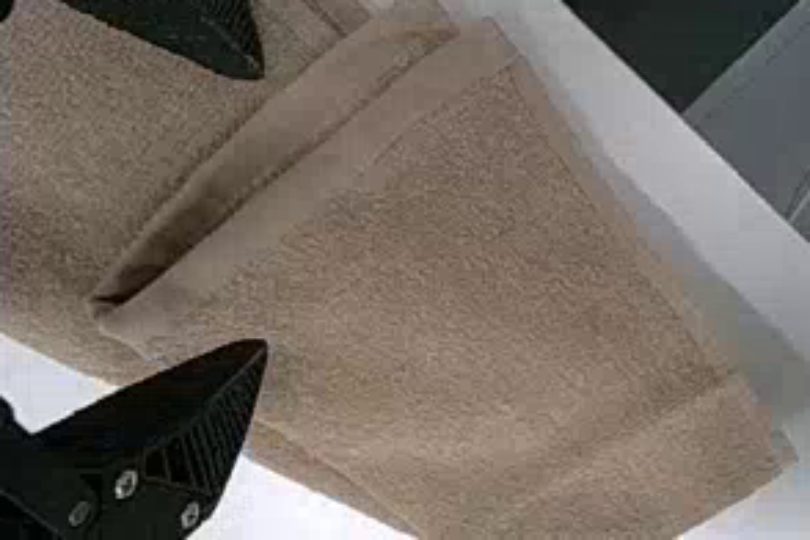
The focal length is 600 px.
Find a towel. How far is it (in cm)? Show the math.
Pixel: (508, 398)
Edge pixels: (274, 463), (622, 215)
Size in pixels = sqrt((622 - 274)**2 + (463 - 215)**2) = 427 px
Real size ~ 18.3 cm
Depth = focal length * real size / size in pixels = 600 * 18.3 / 427 = 25.7 cm
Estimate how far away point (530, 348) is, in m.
0.259
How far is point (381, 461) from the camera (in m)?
0.273
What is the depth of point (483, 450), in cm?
28.3
